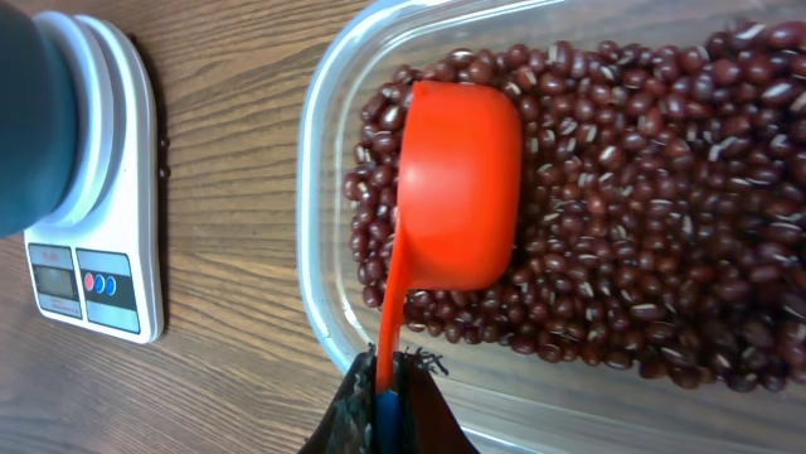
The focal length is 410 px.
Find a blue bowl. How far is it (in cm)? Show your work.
Position in the image: (38, 96)
Edge pixels: (38, 32), (38, 220)
Span in pixels = 220 − 32 = 188 px
Real span ≈ 11.0 cm
Depth = focal length × real span ÷ span in pixels = 410 × 11.0 ÷ 188 = 24.0 cm
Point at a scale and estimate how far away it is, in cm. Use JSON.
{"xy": [91, 245], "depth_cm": 27.9}
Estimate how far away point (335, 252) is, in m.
0.129
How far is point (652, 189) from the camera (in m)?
0.114
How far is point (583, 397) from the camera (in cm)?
15.8
